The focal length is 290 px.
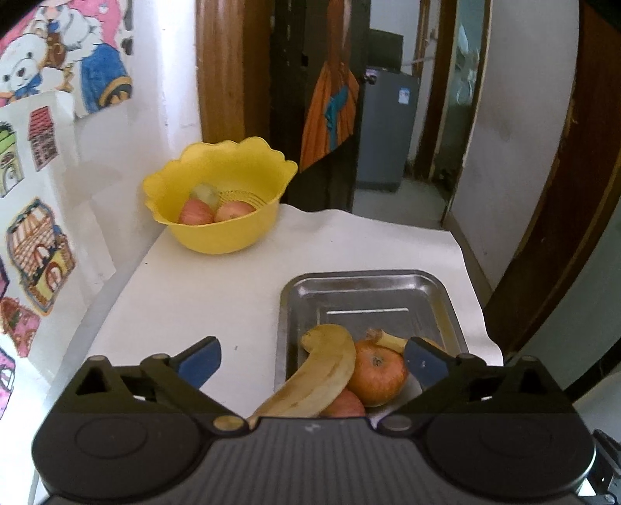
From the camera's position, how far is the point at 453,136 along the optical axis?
1908 millimetres

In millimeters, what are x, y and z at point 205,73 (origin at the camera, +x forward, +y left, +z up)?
(351, 169, 306)

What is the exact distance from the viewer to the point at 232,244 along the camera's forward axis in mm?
376

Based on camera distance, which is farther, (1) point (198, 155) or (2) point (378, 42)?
(2) point (378, 42)

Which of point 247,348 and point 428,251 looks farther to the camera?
point 428,251

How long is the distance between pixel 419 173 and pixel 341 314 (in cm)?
225.7

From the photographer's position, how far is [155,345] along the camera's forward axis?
0.285 metres

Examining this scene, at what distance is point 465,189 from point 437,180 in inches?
35.82

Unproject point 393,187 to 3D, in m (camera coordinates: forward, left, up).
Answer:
(1.941, -0.572, 0.582)

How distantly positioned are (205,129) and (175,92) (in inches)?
3.54

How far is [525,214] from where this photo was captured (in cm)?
85.3

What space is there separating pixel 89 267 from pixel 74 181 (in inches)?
4.16

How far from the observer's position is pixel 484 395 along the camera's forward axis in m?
0.080

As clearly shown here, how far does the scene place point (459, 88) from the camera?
1.645 m

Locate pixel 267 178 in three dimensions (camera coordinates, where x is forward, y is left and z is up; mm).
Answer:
(431, 71, 142)

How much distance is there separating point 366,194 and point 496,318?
1252mm

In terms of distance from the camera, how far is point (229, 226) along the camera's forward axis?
12.86 inches

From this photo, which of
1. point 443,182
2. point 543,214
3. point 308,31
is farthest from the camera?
point 443,182

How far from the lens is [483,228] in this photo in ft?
3.930

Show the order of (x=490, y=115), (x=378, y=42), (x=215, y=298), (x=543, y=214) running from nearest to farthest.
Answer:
1. (x=215, y=298)
2. (x=543, y=214)
3. (x=490, y=115)
4. (x=378, y=42)

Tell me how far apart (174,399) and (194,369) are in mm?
36

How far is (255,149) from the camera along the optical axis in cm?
43.1

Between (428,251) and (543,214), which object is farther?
(543,214)
